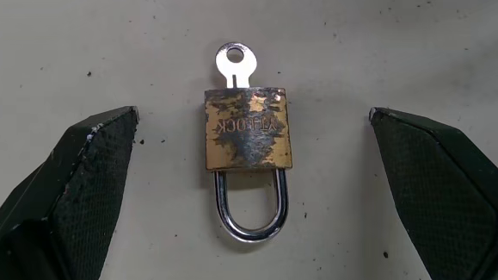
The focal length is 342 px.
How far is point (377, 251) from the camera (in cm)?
9.2
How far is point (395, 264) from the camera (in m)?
0.091
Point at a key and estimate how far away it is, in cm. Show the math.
Position in the image: (235, 63)
Edge pixels: (216, 65), (256, 65)
Size in pixels = 256 − 216 = 40 px
Real size ≈ 1.2 cm
Distance from the camera = focal length × real size / size in pixels = 342 × 1.2 / 40 = 10.3 cm
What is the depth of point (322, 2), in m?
0.120
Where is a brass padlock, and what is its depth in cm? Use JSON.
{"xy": [246, 130], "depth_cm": 9.3}
